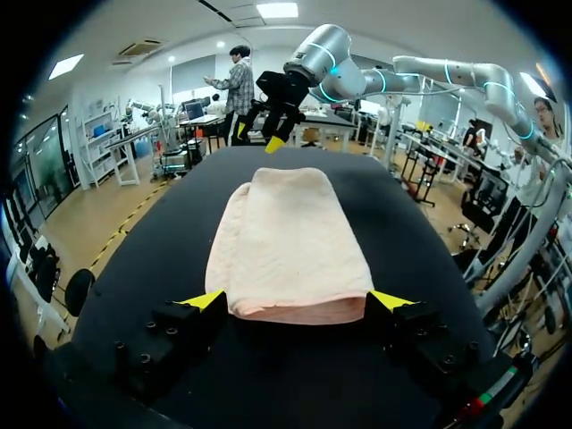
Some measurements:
Can you tell how far pixel <213, 173> is from the camera? -> Pixel <213, 173> sits about 0.50m away.
nearer the camera? pixel <146, 138> or pixel <147, 214> -> Pixel <147, 214>, I think.
Would you say pixel <177, 120> or pixel <451, 239> is farther from the camera? -> The farther one is pixel <177, 120>.
What's the distance from my viewpoint to pixel <255, 67>? -> It's roughly 3.12m from the lens.
From this vantage point, how far off is pixel <409, 228>? -> It's roughly 0.35m from the lens.
